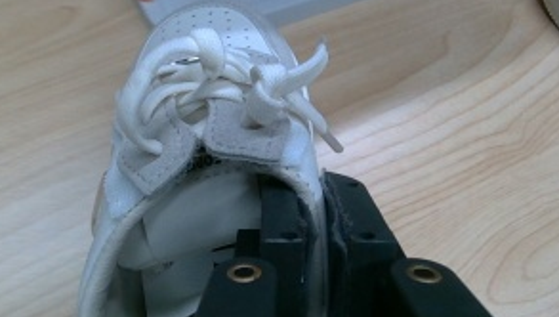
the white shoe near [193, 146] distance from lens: 9.3 centimeters
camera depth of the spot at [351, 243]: 7.9 centimeters
